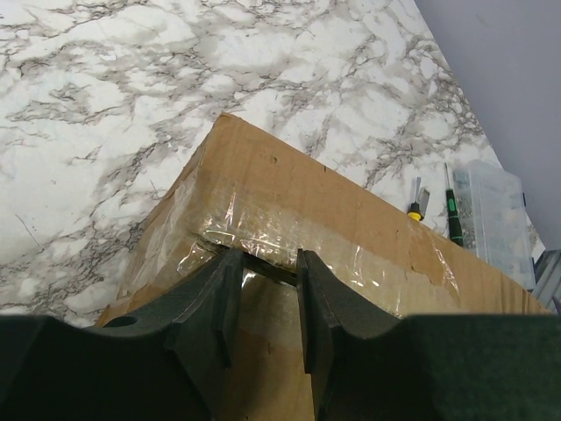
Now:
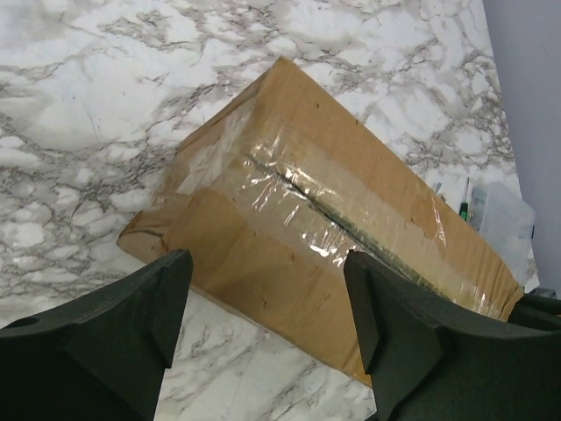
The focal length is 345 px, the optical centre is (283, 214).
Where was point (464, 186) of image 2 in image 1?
[443, 173]
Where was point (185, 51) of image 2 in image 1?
[113, 117]
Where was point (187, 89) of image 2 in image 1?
[125, 156]
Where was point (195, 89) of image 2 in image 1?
[134, 155]
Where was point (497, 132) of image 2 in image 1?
[459, 110]
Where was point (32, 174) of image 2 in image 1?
out of view
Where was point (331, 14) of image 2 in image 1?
[261, 38]
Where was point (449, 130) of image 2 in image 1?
[412, 121]
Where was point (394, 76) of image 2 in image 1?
[343, 83]
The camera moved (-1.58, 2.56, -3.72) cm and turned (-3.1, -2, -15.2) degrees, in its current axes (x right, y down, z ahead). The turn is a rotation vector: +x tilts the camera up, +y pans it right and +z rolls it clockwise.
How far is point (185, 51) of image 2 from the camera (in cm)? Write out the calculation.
In image 1: (113, 117)
Lens distortion: small
Without the rotation = (113, 117) rotated by (3.1, 2, 15.2) degrees = (158, 58)
Shift in x = 158 - 185 = -27 px
Pixels from centre = 158 - 283 = -125 px
Depth = (focal length * move right - pixels from centre * move ahead) / shift = (345 * (-1.58) - (-125) * (-3.72)) / (-27) = (-545.1 - 465) / (-27) = -1010.1 / (-27) = 37.4 cm
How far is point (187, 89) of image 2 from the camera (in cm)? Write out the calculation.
In image 1: (125, 156)
Lens distortion: small
Without the rotation = (125, 156) rotated by (3.1, 2, 15.2) degrees = (160, 100)
Shift in x = 160 - 187 = -27 px
Pixels from centre = 160 - 283 = -123 px
Depth = (focal length * move right - pixels from centre * move ahead) / shift = (345 * (-1.58) - (-123) * (-3.72)) / (-27) = (-545.1 - 457.56) / (-27) = -1002.66 / (-27) = 37.1 cm
